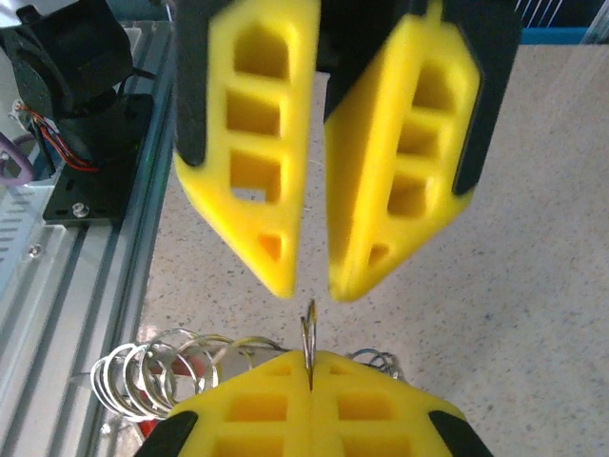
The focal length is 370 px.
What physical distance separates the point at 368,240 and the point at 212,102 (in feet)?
0.142

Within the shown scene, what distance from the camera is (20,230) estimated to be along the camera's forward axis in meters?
0.337

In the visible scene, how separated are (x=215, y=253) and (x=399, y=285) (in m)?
0.162

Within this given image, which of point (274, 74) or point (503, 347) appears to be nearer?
point (274, 74)

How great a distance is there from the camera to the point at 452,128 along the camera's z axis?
80 millimetres

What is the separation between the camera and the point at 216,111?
0.230 ft

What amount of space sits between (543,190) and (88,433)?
0.461 metres

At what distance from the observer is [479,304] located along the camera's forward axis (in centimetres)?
31.0

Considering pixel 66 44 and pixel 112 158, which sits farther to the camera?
pixel 112 158

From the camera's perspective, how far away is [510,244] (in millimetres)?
350

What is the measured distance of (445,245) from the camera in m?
0.347

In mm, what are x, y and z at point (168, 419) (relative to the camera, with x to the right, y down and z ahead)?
(-23, 31, 62)

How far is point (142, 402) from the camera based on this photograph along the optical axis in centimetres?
22.9

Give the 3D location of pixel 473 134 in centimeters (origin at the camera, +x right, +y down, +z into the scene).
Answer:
(3.7, -2.1, 8.1)

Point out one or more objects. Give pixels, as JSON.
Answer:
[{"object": "thin dark wire keyring", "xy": [307, 333]}]

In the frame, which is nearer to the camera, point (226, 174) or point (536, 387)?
point (226, 174)

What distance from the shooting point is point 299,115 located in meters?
0.073

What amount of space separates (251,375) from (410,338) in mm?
239
